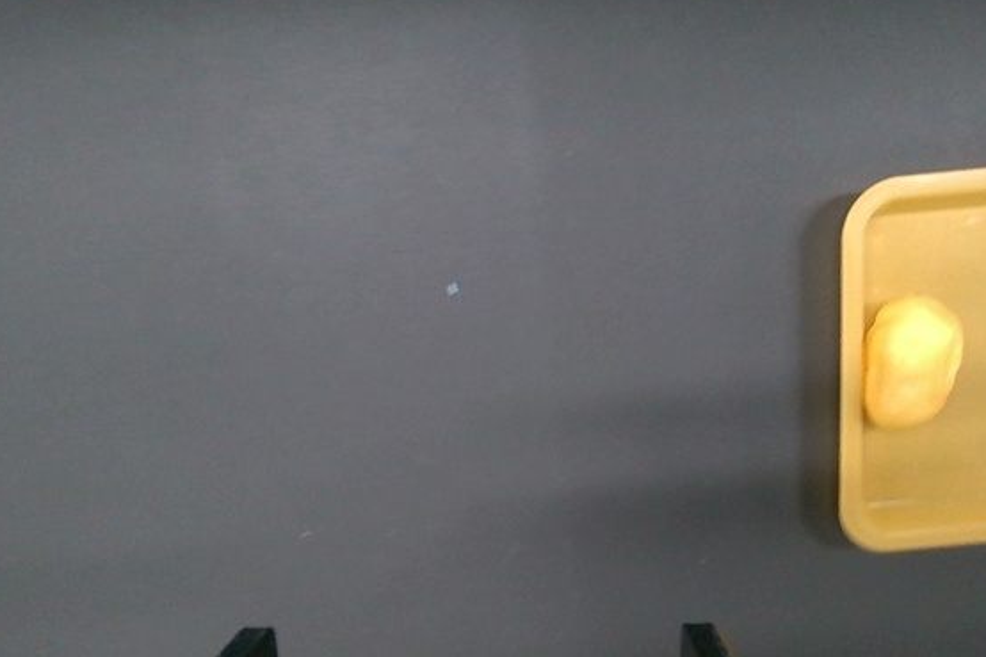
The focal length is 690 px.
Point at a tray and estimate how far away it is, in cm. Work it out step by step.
Position in the image: (876, 519)
Opposite edges: (963, 171), (963, 543)
Span in the image = 543 - 171 = 372 px
Real span: about 26.8 cm
Distance = focal length * real span / span in the image = 690 * 26.8 / 372 = 49.7 cm
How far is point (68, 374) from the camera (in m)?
0.503
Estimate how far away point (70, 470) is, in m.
0.519
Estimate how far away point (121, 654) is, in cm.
55.4
